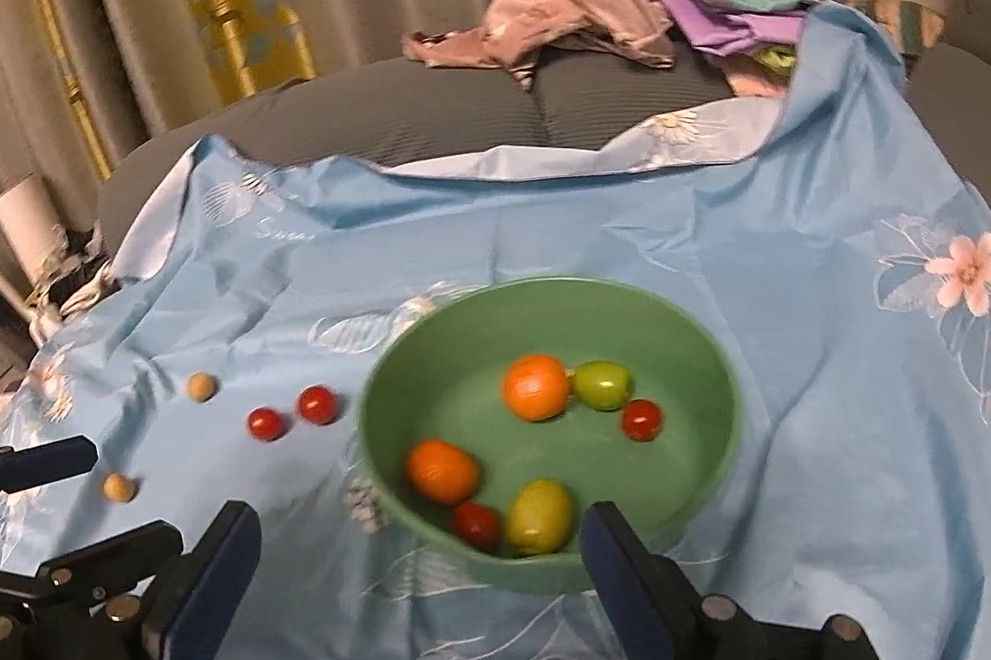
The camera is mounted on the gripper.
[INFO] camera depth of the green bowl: 331 mm
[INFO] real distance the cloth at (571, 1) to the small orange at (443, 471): 583 mm
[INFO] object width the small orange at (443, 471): 43 mm
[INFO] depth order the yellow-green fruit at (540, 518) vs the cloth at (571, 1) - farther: the cloth
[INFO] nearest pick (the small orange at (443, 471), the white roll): the small orange
